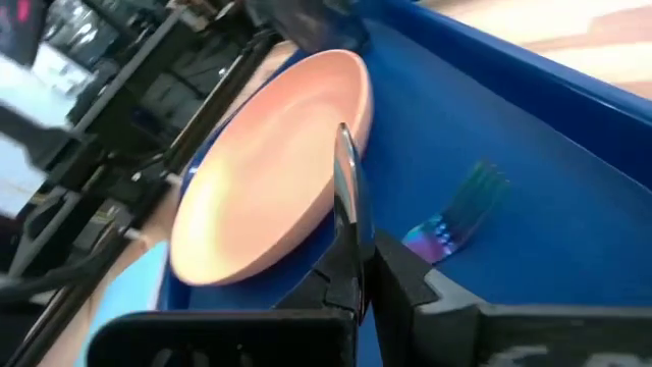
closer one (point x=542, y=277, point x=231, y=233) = point x=542, y=277
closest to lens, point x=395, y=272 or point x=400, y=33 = point x=395, y=272
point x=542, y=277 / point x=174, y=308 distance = 0.28 meters
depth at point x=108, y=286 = 0.47 meters
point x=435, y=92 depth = 0.25 meters
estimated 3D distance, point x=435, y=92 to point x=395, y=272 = 0.21 meters
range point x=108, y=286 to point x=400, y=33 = 0.51 meters
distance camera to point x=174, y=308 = 0.29 meters
